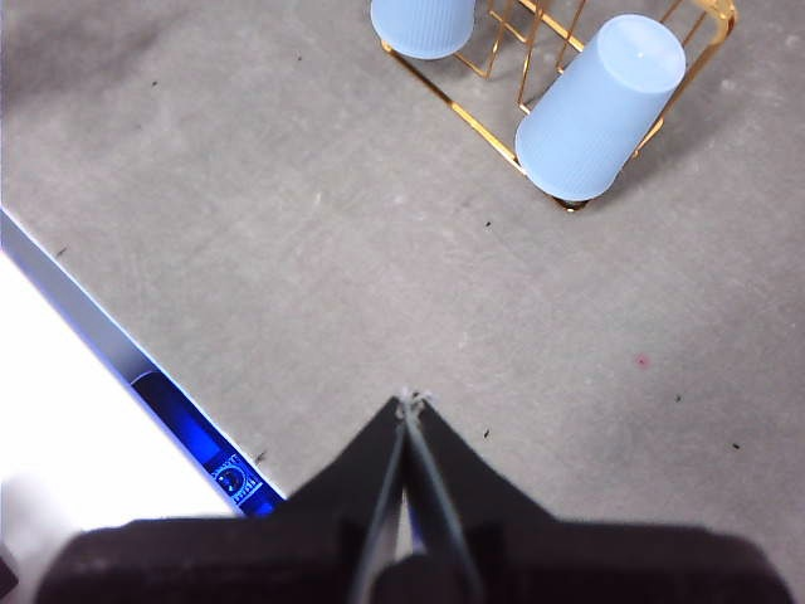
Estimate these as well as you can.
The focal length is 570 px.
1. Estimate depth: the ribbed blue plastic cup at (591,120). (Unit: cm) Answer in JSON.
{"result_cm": 35.4}
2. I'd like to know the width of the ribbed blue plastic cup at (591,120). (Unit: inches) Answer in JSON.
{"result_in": 2.6}
